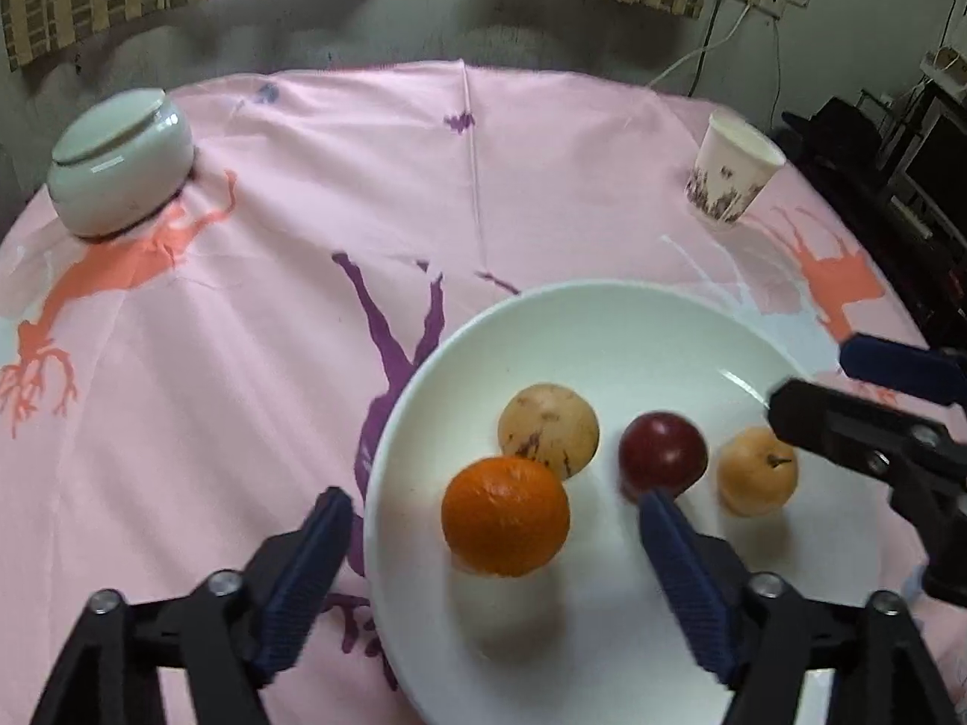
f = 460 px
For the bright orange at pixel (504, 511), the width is 0.044 m.
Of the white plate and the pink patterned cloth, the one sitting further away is the pink patterned cloth.
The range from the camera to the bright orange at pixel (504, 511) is 0.145 m.
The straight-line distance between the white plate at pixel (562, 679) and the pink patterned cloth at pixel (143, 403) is 0.240 m.
